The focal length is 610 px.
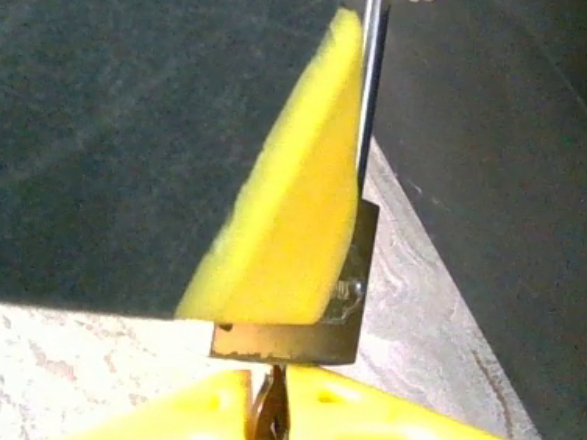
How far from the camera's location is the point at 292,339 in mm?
88

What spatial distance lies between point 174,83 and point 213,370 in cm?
9.5

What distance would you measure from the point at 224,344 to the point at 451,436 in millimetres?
29

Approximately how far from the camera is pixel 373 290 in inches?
5.53

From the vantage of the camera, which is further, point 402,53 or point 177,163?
point 402,53

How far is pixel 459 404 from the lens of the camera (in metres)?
0.134

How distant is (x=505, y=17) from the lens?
0.293 feet

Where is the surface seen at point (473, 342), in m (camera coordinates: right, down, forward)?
(0.039, 0.027, 0.139)

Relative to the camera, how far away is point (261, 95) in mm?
54

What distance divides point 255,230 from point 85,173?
0.054 ft

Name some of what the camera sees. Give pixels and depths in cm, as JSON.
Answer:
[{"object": "brass padlock", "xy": [292, 339], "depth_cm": 8.8}]

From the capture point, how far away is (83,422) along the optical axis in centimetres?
12.6

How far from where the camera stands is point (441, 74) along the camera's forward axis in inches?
4.43

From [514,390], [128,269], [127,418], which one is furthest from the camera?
[514,390]

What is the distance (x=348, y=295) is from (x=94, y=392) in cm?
6.5

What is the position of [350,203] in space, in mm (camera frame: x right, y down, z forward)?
(7, -2, 78)

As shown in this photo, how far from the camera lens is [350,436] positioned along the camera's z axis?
0.073 meters

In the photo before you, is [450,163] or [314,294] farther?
[450,163]
